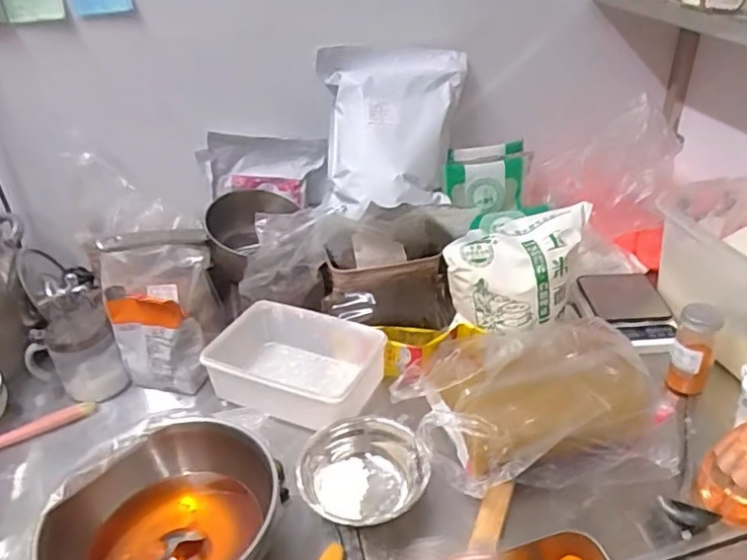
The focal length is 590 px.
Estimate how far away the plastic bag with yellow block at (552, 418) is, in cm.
73.3
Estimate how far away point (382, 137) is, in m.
0.855
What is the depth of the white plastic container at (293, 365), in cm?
79.3
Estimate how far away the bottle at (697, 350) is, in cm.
78.6
